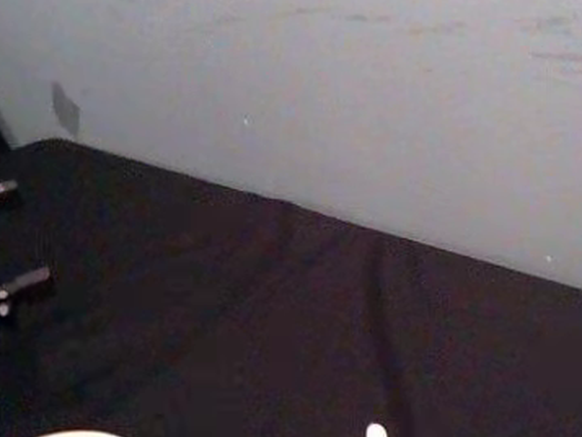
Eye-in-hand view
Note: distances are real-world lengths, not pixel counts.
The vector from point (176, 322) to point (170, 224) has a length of 14.8 cm.
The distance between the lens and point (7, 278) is 60.0 cm.
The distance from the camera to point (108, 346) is 47.9 cm.
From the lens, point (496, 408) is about 35.2 cm away.
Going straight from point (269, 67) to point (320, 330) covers 22.0 cm.
